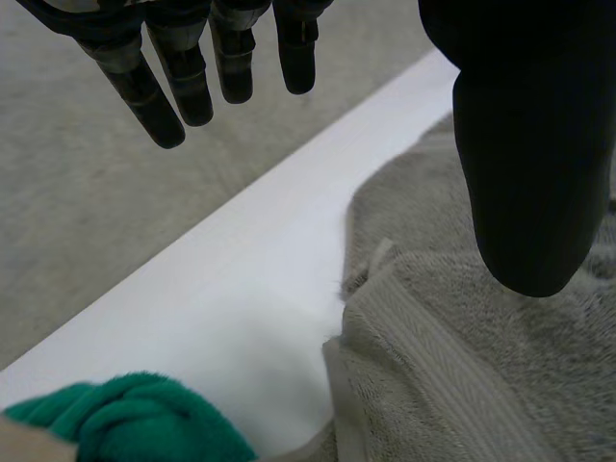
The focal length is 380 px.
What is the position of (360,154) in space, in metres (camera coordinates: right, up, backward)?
(0.079, 0.122, -0.578)

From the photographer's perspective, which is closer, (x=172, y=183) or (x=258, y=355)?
(x=258, y=355)

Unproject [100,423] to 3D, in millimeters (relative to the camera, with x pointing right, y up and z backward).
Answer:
(-142, -128, -254)

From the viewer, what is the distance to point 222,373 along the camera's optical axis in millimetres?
347

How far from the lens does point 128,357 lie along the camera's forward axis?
41.2 cm

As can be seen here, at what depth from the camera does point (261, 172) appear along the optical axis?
665 mm

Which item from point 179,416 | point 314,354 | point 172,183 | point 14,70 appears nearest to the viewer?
point 179,416

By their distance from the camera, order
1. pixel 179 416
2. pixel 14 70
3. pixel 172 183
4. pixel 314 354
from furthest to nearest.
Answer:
pixel 172 183
pixel 14 70
pixel 314 354
pixel 179 416

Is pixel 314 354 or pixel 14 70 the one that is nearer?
pixel 314 354

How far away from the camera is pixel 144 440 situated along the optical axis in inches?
9.70

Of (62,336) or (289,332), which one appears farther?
(62,336)

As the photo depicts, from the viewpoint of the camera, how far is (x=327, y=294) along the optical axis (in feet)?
1.23

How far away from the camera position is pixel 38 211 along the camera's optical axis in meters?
0.47

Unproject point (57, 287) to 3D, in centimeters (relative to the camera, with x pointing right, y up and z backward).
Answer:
(-33.8, -7.1, -50.3)

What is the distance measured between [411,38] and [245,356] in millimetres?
791

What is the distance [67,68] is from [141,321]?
327 mm

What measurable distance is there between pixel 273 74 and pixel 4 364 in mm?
575

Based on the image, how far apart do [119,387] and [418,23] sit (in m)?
0.91

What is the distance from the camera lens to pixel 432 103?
61.4cm

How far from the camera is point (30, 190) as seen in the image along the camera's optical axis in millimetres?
465

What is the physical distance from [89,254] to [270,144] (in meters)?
0.34

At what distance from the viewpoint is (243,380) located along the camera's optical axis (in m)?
0.33

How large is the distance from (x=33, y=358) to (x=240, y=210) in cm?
33.3
